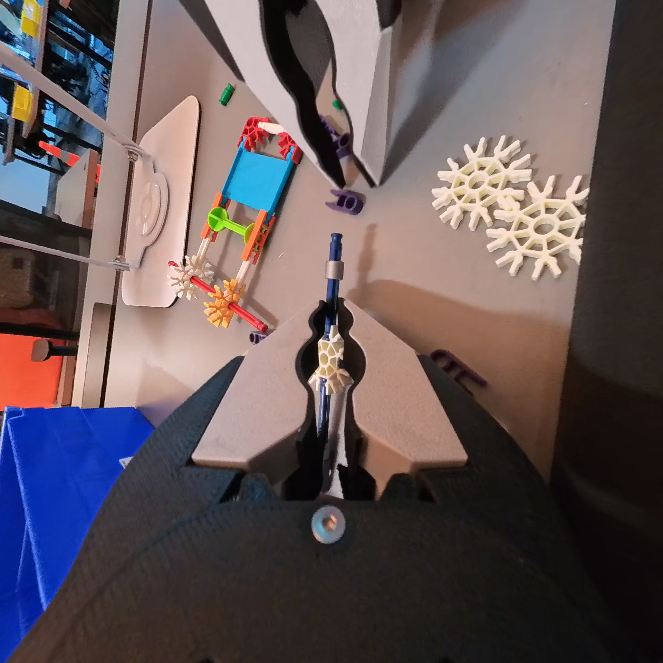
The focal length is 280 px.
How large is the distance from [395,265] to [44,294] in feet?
4.547

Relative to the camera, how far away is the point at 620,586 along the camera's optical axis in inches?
3.04

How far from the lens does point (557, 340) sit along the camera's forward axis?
10.4cm

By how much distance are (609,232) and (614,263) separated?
0.034ft

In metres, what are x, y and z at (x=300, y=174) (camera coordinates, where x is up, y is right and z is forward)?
(0.108, -0.021, 0.192)

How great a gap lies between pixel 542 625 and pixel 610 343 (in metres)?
0.081

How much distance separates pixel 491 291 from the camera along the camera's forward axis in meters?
0.118

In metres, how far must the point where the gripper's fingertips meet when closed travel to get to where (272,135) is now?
0.155

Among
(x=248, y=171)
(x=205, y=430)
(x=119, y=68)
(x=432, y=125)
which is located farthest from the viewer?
(x=119, y=68)

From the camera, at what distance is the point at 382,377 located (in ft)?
0.283

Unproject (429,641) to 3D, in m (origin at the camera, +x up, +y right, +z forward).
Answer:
(-0.042, 0.013, 0.038)

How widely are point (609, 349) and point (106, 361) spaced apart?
0.535m

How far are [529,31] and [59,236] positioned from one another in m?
1.488

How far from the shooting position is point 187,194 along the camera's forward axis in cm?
28.4

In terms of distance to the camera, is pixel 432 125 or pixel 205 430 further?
pixel 432 125

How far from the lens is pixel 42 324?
1001 millimetres

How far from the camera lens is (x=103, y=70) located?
3.378 meters

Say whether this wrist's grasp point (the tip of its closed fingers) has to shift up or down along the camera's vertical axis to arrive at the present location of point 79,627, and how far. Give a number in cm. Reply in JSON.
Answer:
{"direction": "down", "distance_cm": 5.7}

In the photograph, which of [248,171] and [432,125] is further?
[248,171]

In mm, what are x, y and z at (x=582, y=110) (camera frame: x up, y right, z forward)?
(83, 94, 104)

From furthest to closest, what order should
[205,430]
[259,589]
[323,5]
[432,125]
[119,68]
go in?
[119,68] > [432,125] > [323,5] > [205,430] > [259,589]

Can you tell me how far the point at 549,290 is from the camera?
0.349 feet

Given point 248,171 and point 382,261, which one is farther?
point 248,171

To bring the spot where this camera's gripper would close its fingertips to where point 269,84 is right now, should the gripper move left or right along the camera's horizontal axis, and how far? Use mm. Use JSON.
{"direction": "left", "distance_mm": 27}

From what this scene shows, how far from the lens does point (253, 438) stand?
68 mm

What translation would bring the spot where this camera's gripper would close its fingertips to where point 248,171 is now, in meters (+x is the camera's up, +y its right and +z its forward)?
(0.108, -0.064, 0.063)

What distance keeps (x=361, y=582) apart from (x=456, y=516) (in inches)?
0.80
